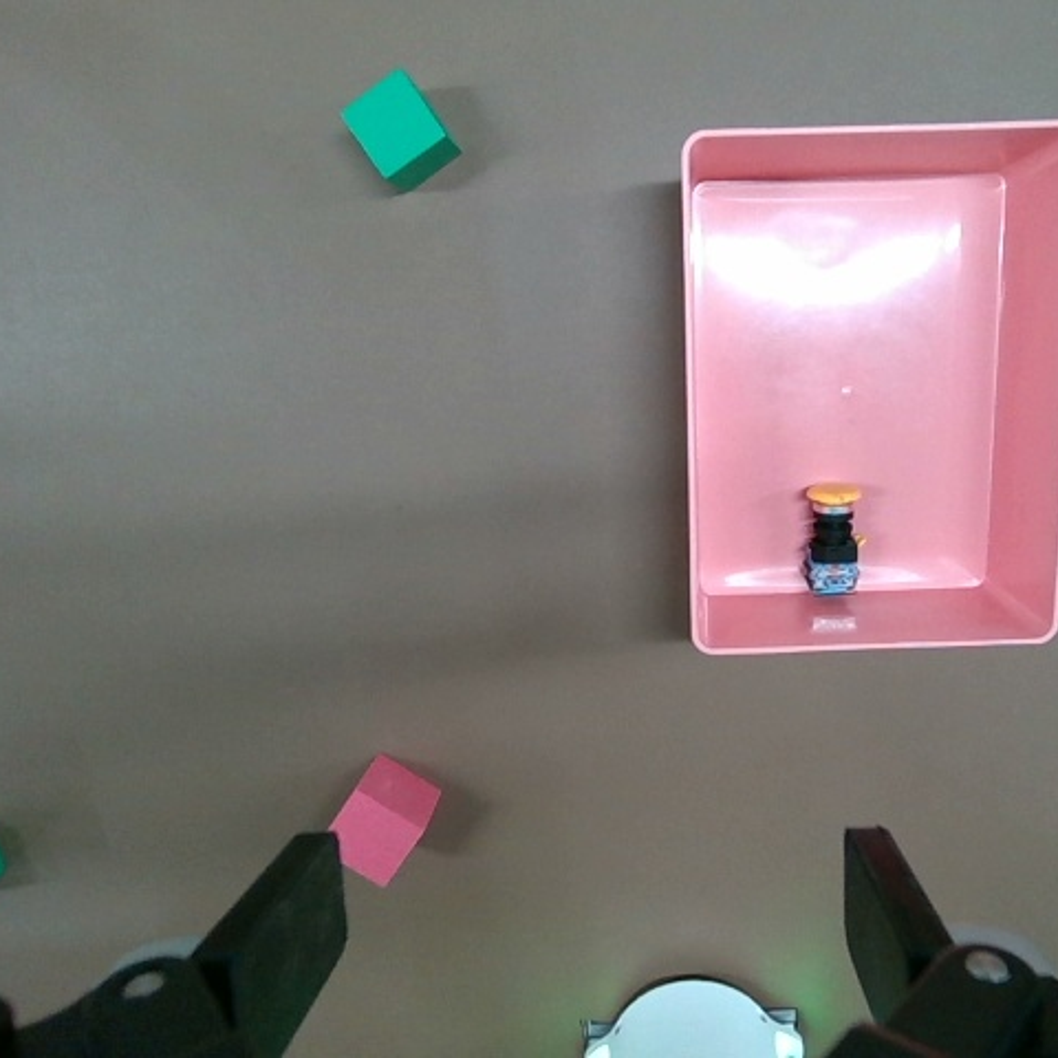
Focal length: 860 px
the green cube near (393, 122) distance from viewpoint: 54cm
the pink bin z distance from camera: 61cm
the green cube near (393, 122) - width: 5cm
